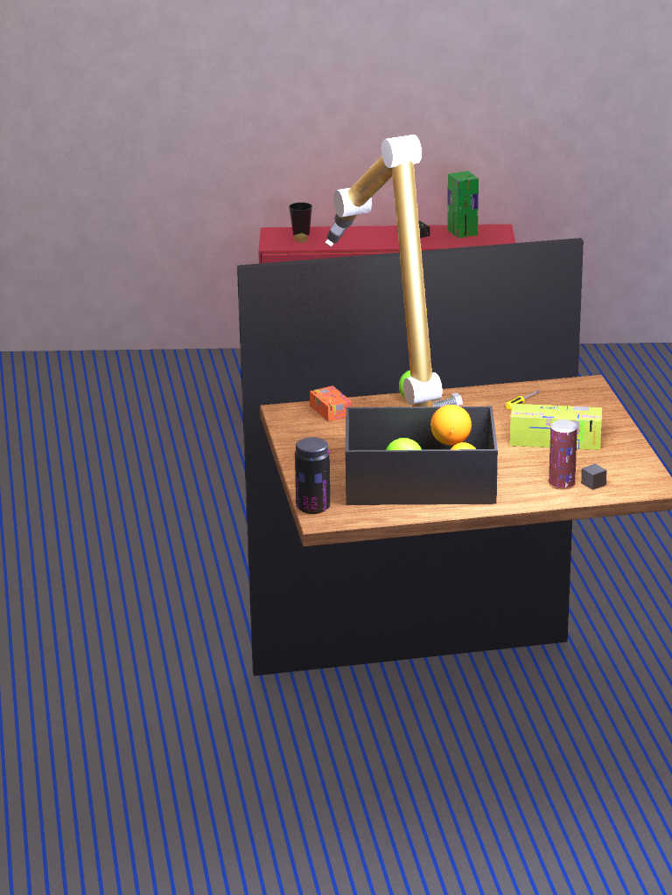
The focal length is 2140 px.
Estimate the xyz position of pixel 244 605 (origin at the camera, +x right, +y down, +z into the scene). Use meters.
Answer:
(-0.237, 0.410, 5.565)

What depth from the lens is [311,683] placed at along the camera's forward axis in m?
5.23

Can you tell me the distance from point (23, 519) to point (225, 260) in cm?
129.7

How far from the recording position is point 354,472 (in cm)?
424.4

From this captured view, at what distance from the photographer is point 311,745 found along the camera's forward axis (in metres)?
5.00

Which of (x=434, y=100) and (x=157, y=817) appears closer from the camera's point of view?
(x=157, y=817)

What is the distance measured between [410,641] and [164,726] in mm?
657

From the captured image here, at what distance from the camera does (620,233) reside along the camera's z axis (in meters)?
6.83

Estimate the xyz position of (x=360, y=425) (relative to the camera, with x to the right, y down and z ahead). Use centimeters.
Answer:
(5.1, -4.6, 441.3)

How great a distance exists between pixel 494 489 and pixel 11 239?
9.869ft

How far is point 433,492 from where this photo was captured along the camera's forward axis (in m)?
4.26

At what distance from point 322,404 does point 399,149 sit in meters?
0.62

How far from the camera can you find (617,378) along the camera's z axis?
676.5 centimetres

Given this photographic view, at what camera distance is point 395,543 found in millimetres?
5166

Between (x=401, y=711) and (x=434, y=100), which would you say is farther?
(x=434, y=100)

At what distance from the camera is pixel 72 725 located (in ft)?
16.68
